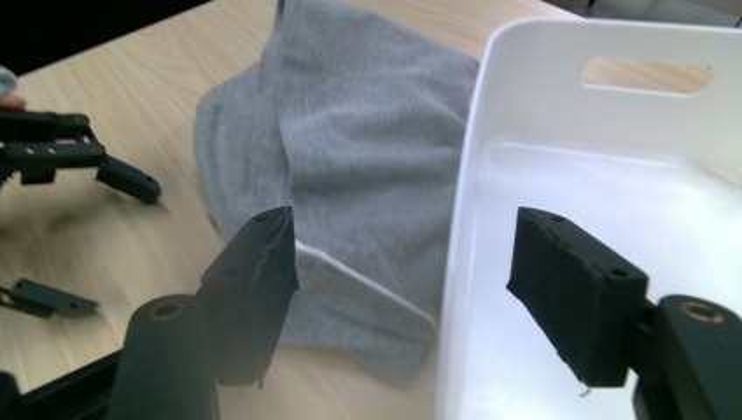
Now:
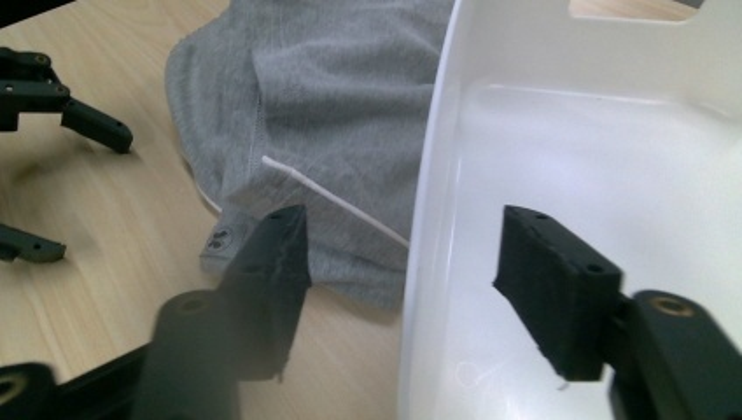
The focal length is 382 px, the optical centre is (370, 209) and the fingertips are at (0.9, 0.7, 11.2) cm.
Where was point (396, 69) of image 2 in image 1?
[414, 133]
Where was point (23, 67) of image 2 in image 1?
[65, 128]
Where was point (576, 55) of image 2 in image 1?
[588, 118]
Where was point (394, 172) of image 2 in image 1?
[414, 242]
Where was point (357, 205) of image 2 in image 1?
[380, 282]
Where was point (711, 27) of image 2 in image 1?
[719, 101]
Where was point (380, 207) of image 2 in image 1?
[401, 278]
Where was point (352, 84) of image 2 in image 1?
[374, 152]
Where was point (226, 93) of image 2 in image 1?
[253, 157]
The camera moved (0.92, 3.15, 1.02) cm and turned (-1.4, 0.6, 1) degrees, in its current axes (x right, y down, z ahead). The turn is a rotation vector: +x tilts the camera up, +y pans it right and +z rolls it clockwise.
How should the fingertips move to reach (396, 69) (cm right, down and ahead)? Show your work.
Match in image 1: (414, 133)
Lens distortion: small
Without the rotation = (414, 133) rotated by (1.4, -0.6, -1) degrees = (409, 123)
Shift in y = 123 - 69 = 54 px
Pixels from centre = 123 - 209 = -86 px
Depth = (focal length × move down - pixels from centre × move ahead) / shift = (382 × 3.15 - (-86) × 1.02) / 54 = (1203.3 - (-87.72)) / 54 = 1291.02 / 54 = 23.9 cm
Right of the camera = (x - centre x) × depth / focal length = (396 - 370) × 23.9 / 382 = 1.6 cm
Down from the camera = (y - centre y) × depth / focal length = (69 - 209) × 23.9 / 382 = -8.8 cm
Offset = (right, down, depth) - fingertips = (1.6, -8.8, 23.9) - (0.9, 0.7, 11.2) = (0.7, -9.5, 12.7) cm
If I closed now, would that point be between the fingertips? no
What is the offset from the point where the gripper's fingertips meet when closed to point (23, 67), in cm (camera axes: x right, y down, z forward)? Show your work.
Match in image 1: (65, 128)
Lens distortion: small
Without the rotation = (65, 128) rotated by (1.4, -0.6, -1) degrees = (55, 123)
Shift in y = 123 - 67 = 56 px
Pixels from centre = 123 - 209 = -86 px
Depth = (focal length × move down - pixels from centre × move ahead) / shift = (382 × 3.15 - (-86) × 1.02) / 56 = (1203.3 - (-87.72)) / 56 = 1291.02 / 56 = 23.1 cm
Right of the camera ≈ -21.2 cm
Down from the camera ≈ -8.6 cm
Offset = (right, down, depth) - fingertips = (-21.2, -8.6, 23.1) - (0.9, 0.7, 11.2) = (-22.1, -9.3, 11.9) cm
If I closed now, would that point be between the fingertips? no
